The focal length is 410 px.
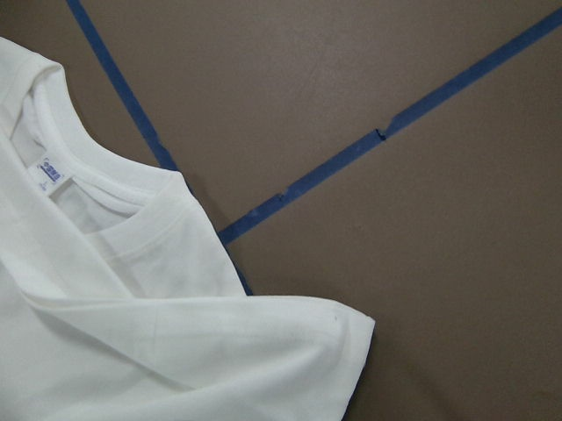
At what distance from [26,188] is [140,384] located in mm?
164

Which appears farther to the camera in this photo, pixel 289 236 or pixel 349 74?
pixel 349 74

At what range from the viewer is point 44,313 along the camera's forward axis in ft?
0.828

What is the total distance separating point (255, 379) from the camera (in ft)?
0.716

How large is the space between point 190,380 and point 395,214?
15.2 cm

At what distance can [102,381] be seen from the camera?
24.1 centimetres

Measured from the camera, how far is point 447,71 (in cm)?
25.8

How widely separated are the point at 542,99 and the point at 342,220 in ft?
0.460

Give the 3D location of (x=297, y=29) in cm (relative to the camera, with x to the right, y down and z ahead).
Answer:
(1.1, -12.7, 28.7)

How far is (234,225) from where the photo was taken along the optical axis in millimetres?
257

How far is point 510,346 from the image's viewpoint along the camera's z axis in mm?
212

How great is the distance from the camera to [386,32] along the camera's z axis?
0.898 ft

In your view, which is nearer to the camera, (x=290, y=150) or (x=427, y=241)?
(x=427, y=241)

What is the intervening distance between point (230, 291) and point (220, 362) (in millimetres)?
40

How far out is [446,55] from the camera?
0.261 meters

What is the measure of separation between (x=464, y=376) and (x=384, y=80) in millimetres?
182

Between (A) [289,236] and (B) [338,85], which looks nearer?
(A) [289,236]

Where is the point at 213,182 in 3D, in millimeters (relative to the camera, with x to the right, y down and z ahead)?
(-45, -17, 267)

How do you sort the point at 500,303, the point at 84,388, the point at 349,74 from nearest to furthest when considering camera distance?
the point at 500,303, the point at 84,388, the point at 349,74

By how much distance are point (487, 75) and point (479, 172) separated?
65 mm

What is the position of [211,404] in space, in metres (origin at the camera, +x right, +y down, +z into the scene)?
(-0.038, 0.105, 0.217)

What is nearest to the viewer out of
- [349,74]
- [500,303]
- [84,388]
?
[500,303]

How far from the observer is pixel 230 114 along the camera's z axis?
0.279 meters
